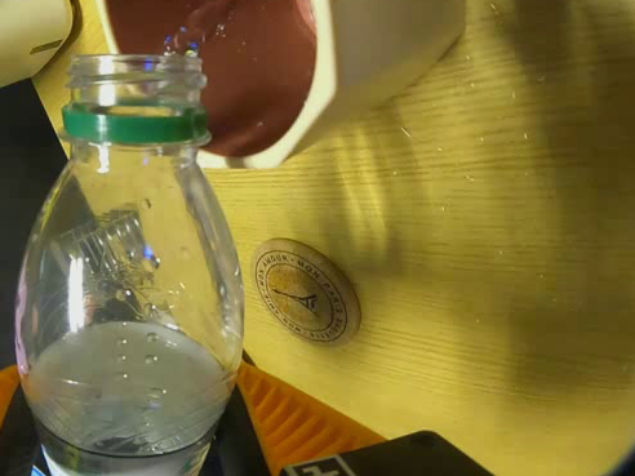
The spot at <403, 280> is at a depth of 0.23 metres.
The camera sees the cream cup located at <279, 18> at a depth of 0.14 metres.
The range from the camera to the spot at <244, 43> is 0.13 metres.
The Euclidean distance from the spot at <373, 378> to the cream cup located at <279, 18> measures 0.28 metres.
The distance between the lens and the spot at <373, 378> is 0.31 metres.
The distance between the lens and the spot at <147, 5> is 0.10 metres.
